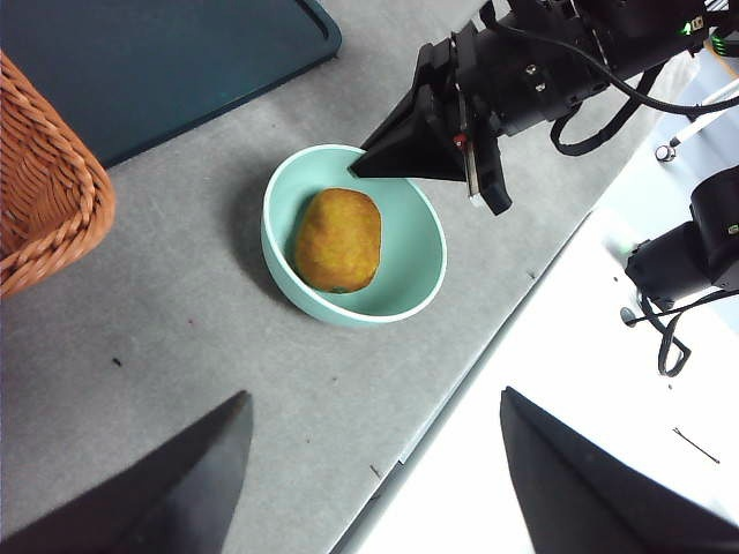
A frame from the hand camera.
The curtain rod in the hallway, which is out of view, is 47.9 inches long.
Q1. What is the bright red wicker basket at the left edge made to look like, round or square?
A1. The wicker basket is orange-brown rather than bright red, and its visible edge looks curved.

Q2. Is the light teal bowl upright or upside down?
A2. The bowl is upright, with its open side facing up.

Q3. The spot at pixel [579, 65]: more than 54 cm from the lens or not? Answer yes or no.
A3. No

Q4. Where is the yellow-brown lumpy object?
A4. It is inside the light teal bowl.

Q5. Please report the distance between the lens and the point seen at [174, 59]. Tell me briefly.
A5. Around 36.4 cm.

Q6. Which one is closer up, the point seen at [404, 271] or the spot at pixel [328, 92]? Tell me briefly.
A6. The point seen at [404, 271], I think.

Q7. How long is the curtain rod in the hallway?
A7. The curtain rod in the hallway is 47.9 inches long.

